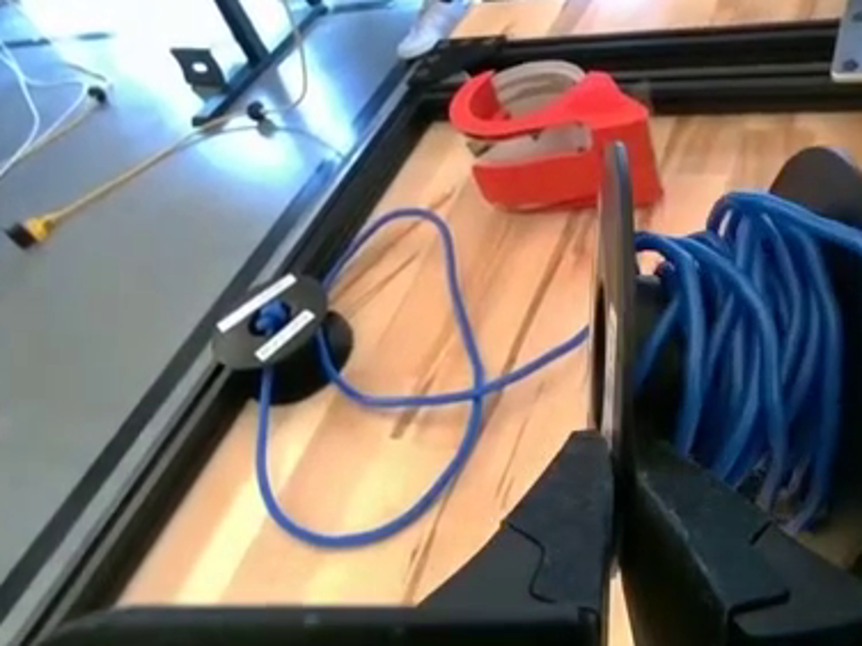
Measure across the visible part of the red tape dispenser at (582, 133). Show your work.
True span ≈ 10.1 cm
Edge pixels: (472, 139), (648, 131)
Span in pixels = sqrt((648 - 472)^2 + (139 - 131)^2) = 176 px
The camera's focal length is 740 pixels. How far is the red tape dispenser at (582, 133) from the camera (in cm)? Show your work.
Depth = focal length * true span / span in pixels = 740 * 10.1 / 176 = 42.5 cm
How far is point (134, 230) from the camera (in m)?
2.393
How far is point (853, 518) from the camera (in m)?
0.112
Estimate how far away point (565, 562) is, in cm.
6.7
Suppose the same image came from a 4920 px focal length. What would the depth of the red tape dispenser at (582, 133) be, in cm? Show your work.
Depth = focal length * true span / span in pixels = 4920 * 10.1 / 176 = 282.3 cm
